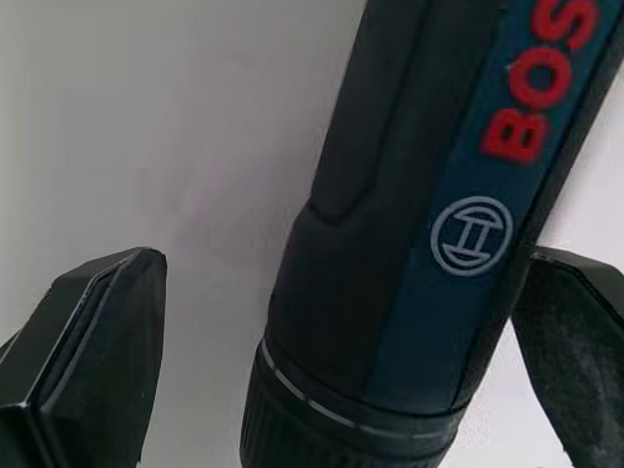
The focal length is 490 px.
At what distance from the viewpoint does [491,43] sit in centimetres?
6.0

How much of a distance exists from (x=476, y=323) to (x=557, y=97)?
32 millimetres

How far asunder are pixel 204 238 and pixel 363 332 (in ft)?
0.139

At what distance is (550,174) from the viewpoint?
66mm

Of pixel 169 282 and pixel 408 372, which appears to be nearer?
pixel 408 372

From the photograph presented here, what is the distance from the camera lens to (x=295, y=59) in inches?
3.35

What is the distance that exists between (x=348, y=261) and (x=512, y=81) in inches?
1.24

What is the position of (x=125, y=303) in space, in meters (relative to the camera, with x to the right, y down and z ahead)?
(-0.028, 0.010, 0.072)

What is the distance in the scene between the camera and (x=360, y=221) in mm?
69

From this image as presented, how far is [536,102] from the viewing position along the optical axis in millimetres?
63

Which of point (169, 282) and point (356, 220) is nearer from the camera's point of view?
point (356, 220)

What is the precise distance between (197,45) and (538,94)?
0.055 meters

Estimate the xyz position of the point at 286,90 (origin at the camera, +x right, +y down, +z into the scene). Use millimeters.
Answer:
(-5, -26, 88)

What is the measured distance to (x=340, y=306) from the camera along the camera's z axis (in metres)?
0.073

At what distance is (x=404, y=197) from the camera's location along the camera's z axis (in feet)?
0.216

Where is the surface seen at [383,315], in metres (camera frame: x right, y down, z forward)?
(0.010, 0.011, 0.070)

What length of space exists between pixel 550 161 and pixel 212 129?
0.056 meters

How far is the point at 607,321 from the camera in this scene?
0.071 m

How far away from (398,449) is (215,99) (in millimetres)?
67

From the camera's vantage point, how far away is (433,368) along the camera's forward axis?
74 mm
